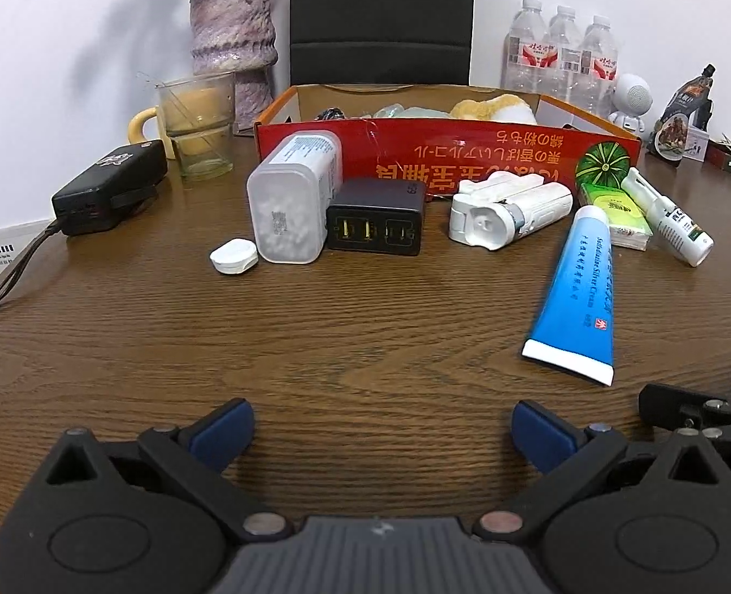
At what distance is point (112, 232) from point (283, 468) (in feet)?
0.932

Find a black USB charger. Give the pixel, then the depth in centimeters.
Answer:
[377,215], 24.3 centimeters

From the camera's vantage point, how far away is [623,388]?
0.531 ft

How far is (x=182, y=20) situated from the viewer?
0.539 metres

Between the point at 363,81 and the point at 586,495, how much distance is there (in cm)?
57.5

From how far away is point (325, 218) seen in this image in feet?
0.824

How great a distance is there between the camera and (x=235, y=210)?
1.062 feet

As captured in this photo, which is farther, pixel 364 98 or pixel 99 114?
pixel 99 114

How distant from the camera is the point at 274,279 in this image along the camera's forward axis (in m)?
0.238

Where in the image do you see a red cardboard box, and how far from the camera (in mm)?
(443, 152), 293 mm

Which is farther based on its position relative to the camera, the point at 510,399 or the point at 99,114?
the point at 99,114

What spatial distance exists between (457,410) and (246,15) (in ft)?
1.890

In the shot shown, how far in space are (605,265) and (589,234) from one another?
0.029 metres

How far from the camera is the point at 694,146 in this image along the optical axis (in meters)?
0.569

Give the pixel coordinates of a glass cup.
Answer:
(198, 122)

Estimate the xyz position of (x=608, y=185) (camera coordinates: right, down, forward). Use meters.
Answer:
(0.217, -0.102, 0.310)

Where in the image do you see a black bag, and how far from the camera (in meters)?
[380,11], 0.459 meters

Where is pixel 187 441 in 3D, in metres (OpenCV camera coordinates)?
(-0.049, 0.039, 0.098)

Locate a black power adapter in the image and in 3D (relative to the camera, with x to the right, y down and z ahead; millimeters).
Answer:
(109, 188), at (-225, -96, 296)

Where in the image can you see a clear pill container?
(293,201)

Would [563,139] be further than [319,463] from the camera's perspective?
Yes

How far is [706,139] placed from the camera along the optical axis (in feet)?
1.831

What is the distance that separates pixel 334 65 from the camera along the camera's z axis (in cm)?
50.7
